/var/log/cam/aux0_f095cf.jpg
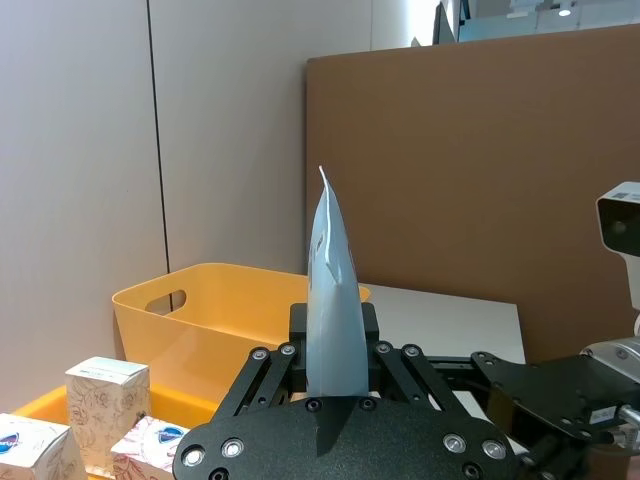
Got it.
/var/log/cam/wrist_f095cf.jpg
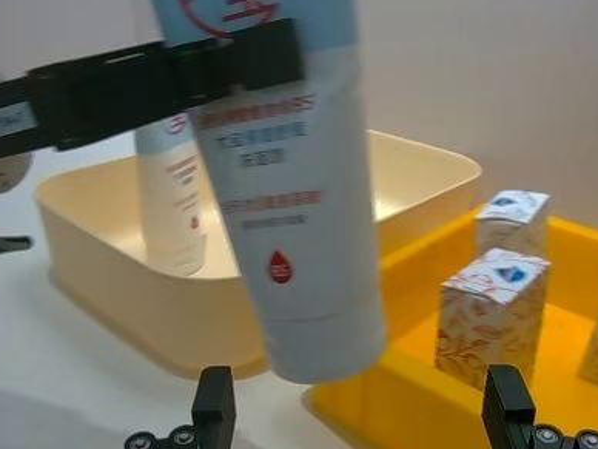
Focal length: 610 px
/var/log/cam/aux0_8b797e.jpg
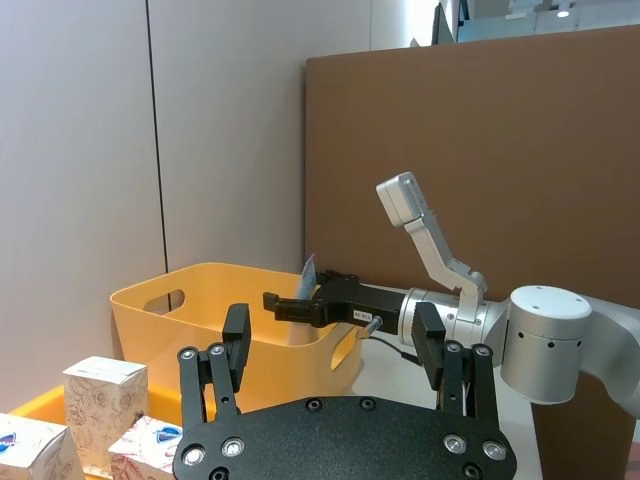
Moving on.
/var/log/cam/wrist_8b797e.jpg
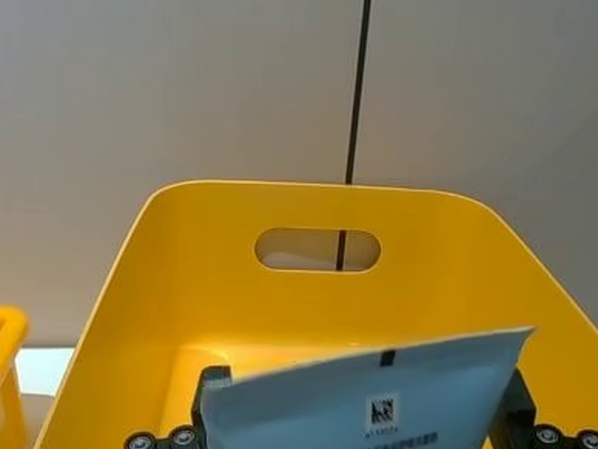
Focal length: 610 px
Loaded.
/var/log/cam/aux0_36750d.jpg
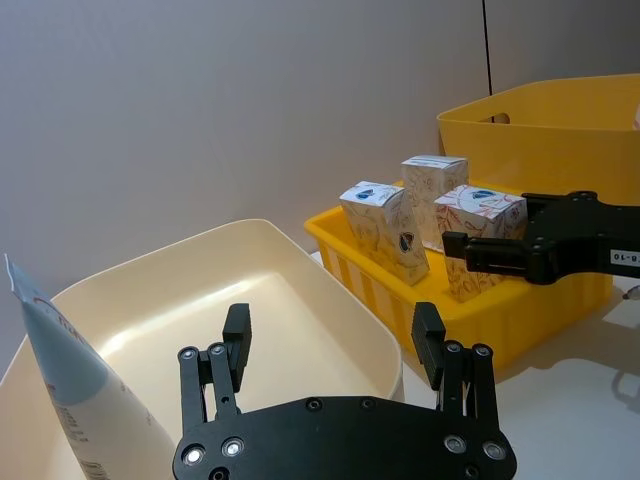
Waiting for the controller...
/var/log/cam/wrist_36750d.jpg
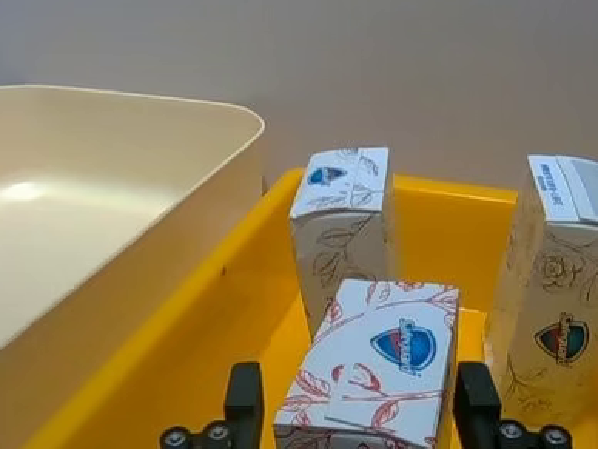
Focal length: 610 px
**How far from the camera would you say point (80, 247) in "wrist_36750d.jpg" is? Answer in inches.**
about 16.0 inches

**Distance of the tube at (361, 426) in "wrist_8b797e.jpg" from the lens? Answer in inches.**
about 5.2 inches

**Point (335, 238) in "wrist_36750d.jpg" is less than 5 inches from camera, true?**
no

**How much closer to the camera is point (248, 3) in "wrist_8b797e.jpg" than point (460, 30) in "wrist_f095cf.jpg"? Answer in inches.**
9.0 inches

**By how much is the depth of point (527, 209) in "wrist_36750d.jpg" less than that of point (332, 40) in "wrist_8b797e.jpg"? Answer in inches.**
3.8 inches

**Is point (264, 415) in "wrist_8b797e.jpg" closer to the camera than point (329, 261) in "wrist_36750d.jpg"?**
yes

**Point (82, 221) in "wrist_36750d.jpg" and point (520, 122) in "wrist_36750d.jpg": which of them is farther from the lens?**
point (82, 221) in "wrist_36750d.jpg"

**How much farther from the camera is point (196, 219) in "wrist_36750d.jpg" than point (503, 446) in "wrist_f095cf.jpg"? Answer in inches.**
5.9 inches

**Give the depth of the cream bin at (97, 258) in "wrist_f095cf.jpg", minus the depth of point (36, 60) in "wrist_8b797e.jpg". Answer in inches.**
4.0 inches

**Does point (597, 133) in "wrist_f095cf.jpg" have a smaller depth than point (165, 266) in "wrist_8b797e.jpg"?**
no

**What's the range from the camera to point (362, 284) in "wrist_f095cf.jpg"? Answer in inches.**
about 8.4 inches

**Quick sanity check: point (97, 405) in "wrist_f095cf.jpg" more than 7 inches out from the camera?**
yes

